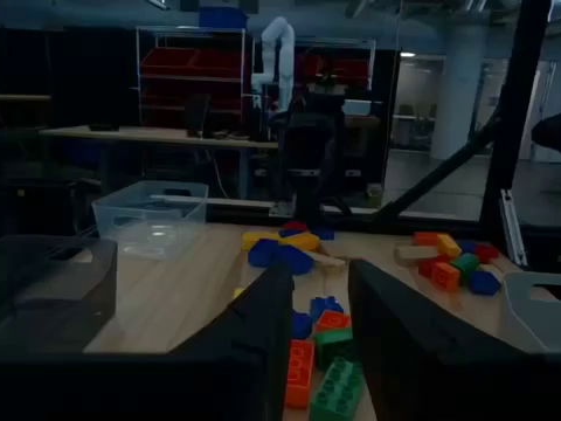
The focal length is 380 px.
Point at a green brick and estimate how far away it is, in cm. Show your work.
Location: (336, 399)
Endpoints: (319, 387), (359, 399)
Size in the image = sqrt((359 - 319)^2 + (399 - 387)^2) = 42 px
Real size: about 3.4 cm
Depth = focal length * real size / size in the image = 380 * 3.4 / 42 = 30.8 cm
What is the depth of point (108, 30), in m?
3.130
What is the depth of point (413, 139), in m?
3.860
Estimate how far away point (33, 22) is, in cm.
322.9
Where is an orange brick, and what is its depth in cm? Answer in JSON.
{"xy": [302, 346], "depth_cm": 36.8}
